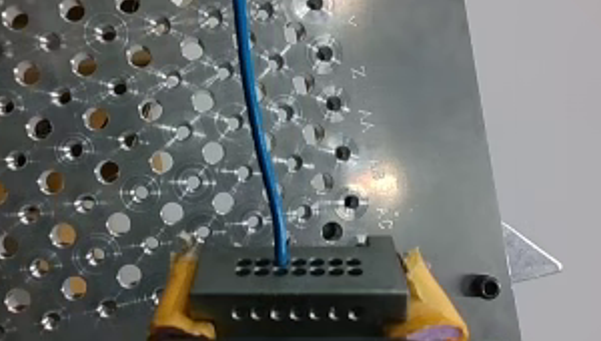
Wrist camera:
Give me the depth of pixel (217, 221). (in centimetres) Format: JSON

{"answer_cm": 23.1}

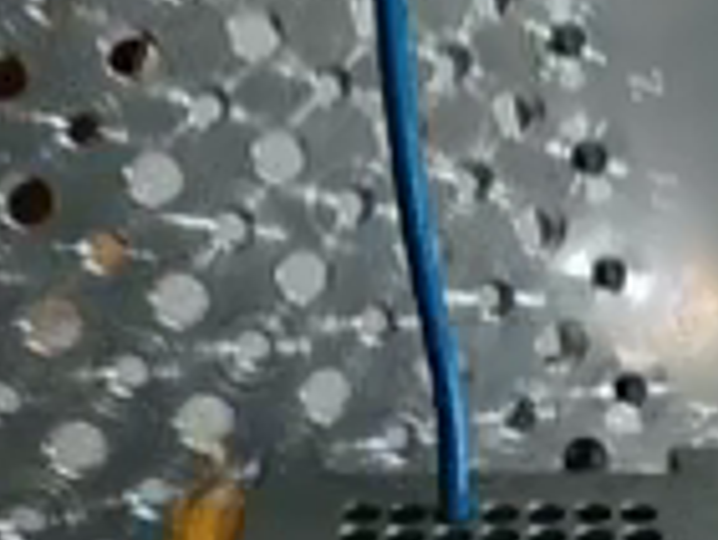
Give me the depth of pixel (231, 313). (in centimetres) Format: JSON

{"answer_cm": 24.7}

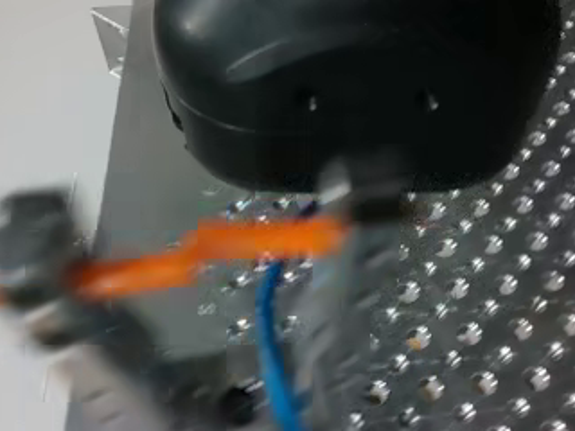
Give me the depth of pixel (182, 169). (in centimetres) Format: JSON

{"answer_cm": 26.6}

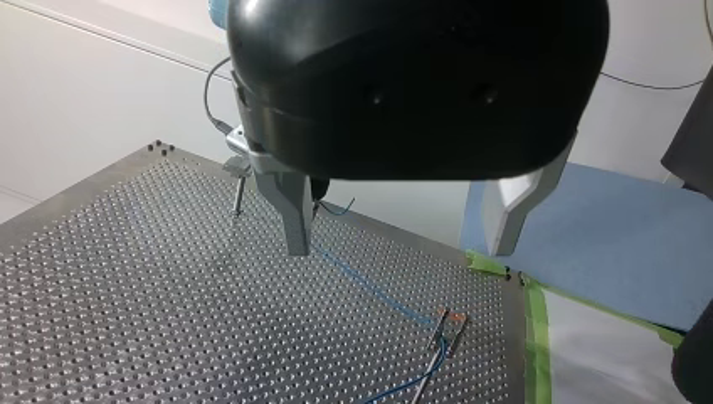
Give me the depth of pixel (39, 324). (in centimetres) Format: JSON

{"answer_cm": 60.9}

